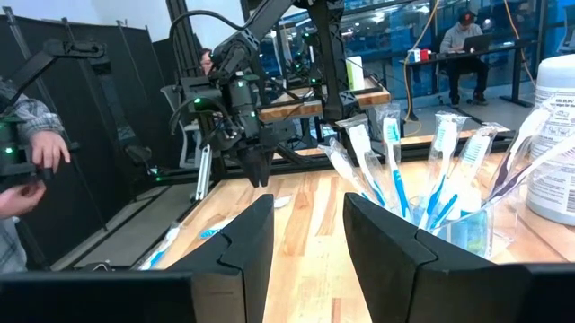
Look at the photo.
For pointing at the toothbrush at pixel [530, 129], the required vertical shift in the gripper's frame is down.
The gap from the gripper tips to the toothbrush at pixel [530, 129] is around 331 millimetres.
